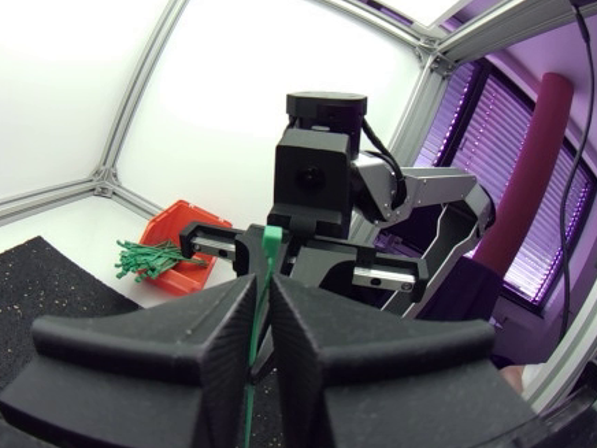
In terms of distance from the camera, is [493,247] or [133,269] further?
[493,247]

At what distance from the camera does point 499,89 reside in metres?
2.23

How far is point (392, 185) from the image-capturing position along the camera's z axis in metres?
0.27

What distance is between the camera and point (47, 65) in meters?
0.38

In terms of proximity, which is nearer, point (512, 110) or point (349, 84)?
point (349, 84)

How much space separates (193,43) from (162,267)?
1.997 ft

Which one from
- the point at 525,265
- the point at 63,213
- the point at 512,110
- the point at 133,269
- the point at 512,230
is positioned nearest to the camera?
the point at 133,269

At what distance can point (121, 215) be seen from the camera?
0.73 m

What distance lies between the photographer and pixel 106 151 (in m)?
0.74

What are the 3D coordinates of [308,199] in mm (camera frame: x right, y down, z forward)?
(7, -15, 194)

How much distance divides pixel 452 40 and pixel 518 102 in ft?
8.25

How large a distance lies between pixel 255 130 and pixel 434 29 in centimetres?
54.4

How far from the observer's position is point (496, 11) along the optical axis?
14.99 inches

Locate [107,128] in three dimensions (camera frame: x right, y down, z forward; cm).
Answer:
(-52.4, -25.9, 71.1)

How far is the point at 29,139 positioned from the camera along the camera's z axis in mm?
435

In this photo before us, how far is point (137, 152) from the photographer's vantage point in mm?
776

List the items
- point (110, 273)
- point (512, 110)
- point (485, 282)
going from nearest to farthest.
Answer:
point (110, 273) < point (485, 282) < point (512, 110)

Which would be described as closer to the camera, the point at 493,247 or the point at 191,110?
the point at 191,110

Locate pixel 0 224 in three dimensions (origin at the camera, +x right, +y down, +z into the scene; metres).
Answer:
(-0.567, 0.017, 0.392)

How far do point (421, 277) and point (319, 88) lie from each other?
685mm

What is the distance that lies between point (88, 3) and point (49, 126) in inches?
10.93

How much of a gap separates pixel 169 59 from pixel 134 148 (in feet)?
0.89

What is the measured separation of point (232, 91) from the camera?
74.1cm
